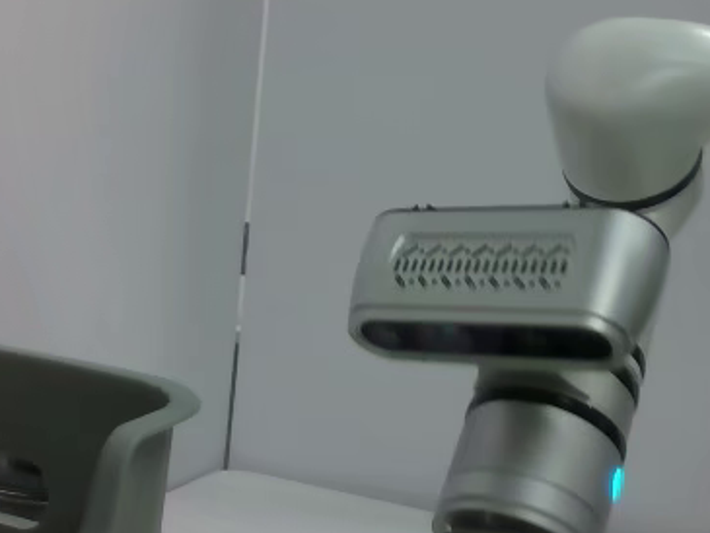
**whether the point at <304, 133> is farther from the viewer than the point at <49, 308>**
Yes.

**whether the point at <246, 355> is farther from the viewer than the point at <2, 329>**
Yes.

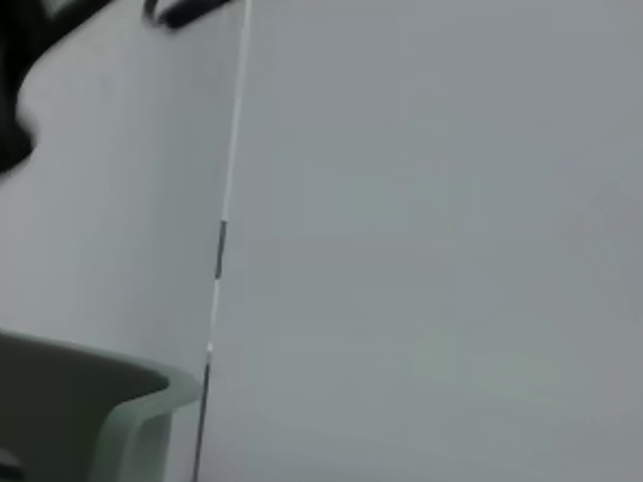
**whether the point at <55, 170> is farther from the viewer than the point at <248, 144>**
No.

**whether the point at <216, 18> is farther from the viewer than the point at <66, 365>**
Yes.

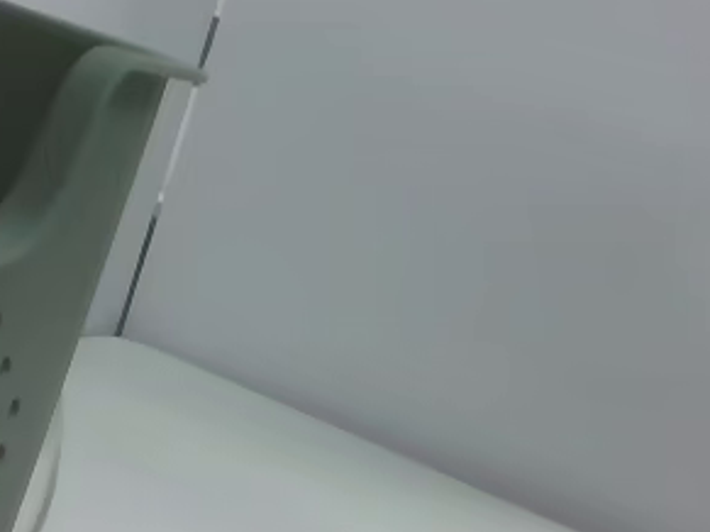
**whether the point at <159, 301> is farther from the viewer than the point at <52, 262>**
Yes.

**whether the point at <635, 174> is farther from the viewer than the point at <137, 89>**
Yes.

